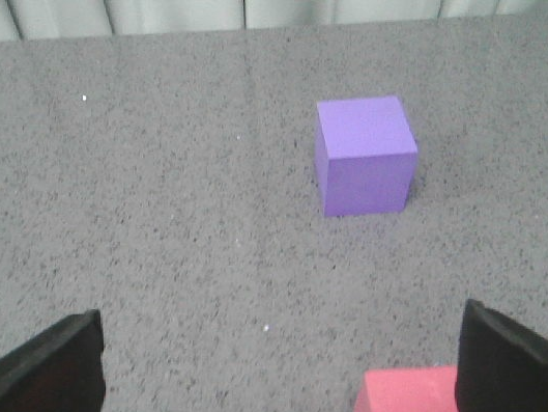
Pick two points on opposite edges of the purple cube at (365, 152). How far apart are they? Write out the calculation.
Actual size ≈ 8.4 cm
Edge pixels: (361, 99), (370, 213)
Size in the image = sqrt((370 - 361)^2 + (213 - 99)^2) = 114 px
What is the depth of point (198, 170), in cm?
41.9
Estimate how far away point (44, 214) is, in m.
0.391
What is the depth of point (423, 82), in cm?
49.0
